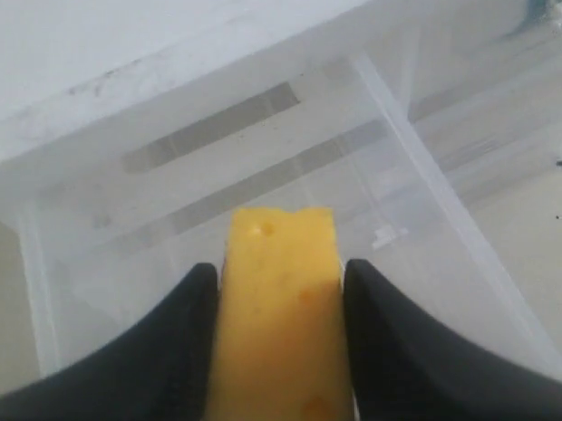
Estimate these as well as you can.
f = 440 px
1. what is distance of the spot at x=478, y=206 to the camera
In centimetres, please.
Close to 36.4cm.
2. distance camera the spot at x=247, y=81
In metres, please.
Roughly 0.154m from the viewpoint.
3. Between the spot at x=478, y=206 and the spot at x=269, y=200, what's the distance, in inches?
About 8.1in, straight-line.
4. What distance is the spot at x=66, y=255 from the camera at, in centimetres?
21.4cm or so.
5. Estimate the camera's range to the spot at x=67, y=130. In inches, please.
About 5.5in.
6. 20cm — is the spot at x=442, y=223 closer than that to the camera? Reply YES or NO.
NO
